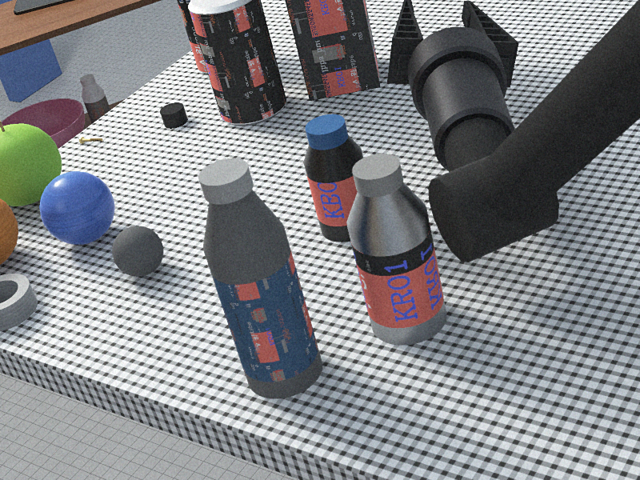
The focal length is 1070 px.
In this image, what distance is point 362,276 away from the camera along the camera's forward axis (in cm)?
69.4

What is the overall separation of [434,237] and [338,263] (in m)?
0.075

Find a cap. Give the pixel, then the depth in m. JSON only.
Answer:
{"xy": [174, 115], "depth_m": 1.041}

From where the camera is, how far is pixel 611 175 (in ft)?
2.690

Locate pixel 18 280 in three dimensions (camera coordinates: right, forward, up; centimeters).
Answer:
(-23.8, 84.3, -3.2)

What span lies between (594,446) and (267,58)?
0.524m

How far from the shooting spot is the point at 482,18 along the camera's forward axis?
906mm

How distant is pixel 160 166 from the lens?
991mm

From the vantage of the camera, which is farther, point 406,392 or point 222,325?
point 222,325

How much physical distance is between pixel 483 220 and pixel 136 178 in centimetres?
40.7

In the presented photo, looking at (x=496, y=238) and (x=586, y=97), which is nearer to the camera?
(x=586, y=97)

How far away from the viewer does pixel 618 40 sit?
548mm

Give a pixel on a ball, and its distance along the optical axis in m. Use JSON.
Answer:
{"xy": [138, 251], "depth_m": 0.819}

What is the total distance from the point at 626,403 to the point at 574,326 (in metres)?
0.078

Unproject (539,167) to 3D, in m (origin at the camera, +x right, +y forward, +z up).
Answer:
(0.130, 0.631, 0.043)

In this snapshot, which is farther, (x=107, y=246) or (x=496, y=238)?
(x=107, y=246)

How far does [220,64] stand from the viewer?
98.2 cm

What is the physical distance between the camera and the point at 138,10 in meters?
3.677

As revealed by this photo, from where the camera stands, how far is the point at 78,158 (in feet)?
3.409
